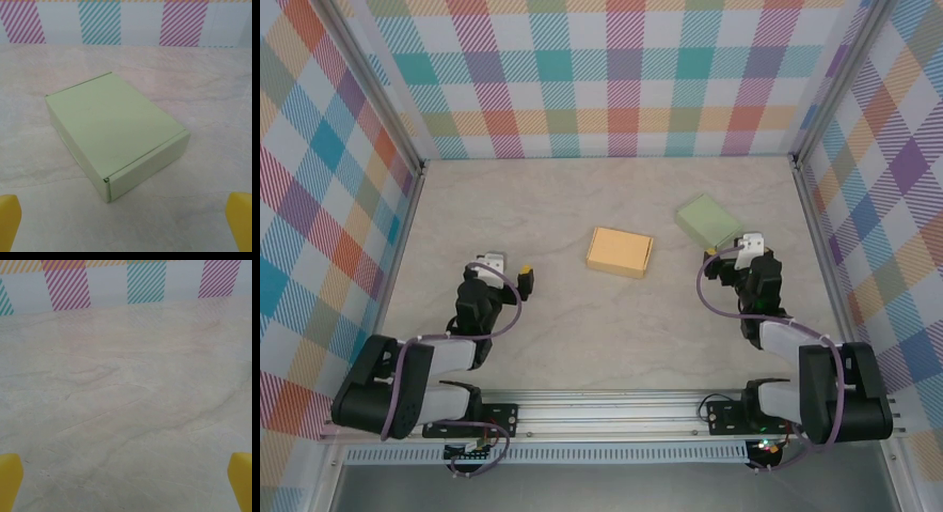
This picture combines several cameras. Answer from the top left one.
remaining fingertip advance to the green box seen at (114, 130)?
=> 12cm
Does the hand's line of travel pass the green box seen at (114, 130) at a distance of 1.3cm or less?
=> nope
